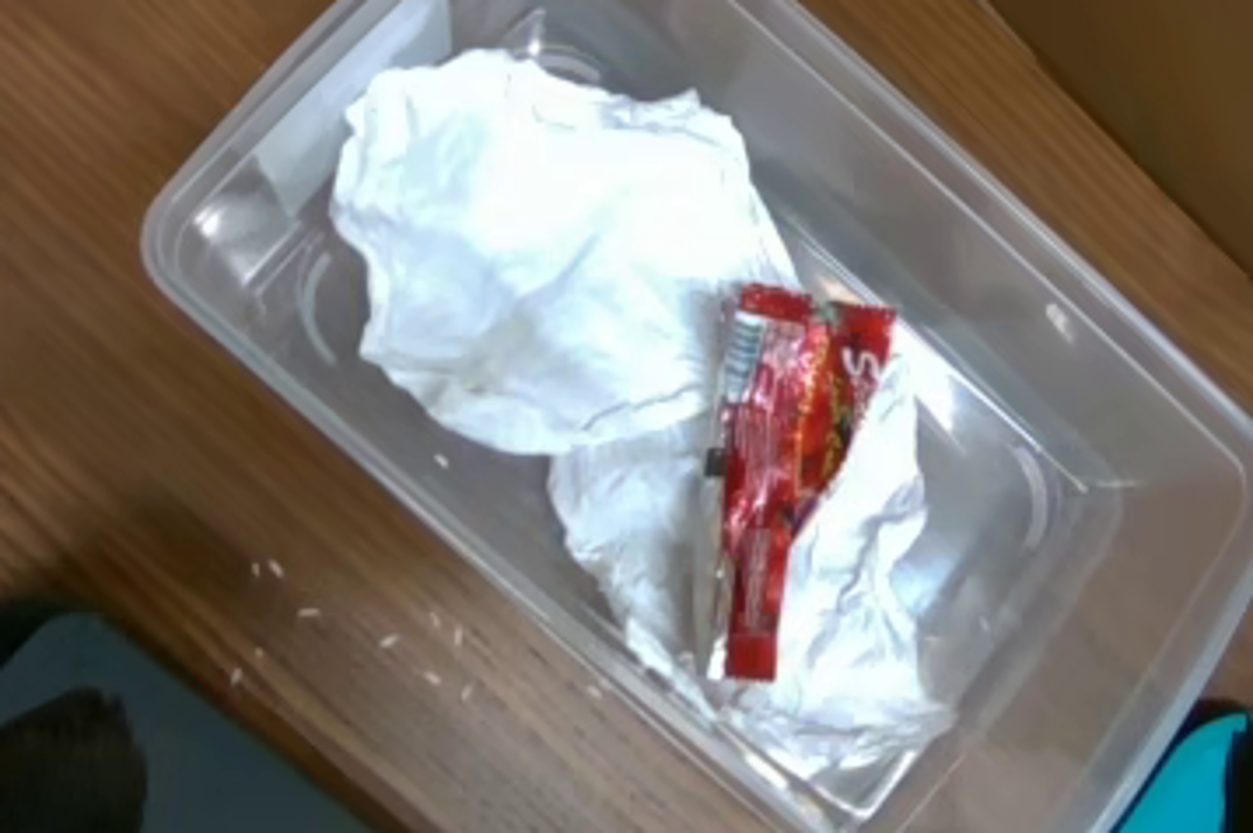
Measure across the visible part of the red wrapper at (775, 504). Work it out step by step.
Physical span ≈ 13.1 cm
Edge pixels: (743, 676), (815, 301)
Span in the image = √((815 - 743)² + (676 - 301)²) = 382 px
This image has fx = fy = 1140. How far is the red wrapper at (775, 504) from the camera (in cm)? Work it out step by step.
Distance = focal length × physical span / span in the image = 1140 × 13.1 / 382 = 39.1 cm
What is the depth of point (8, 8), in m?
0.394
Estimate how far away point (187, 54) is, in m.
0.405
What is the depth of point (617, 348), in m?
0.398
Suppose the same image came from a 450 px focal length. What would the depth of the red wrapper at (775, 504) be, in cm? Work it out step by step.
Distance = focal length × physical span / span in the image = 450 × 13.1 / 382 = 15.4 cm
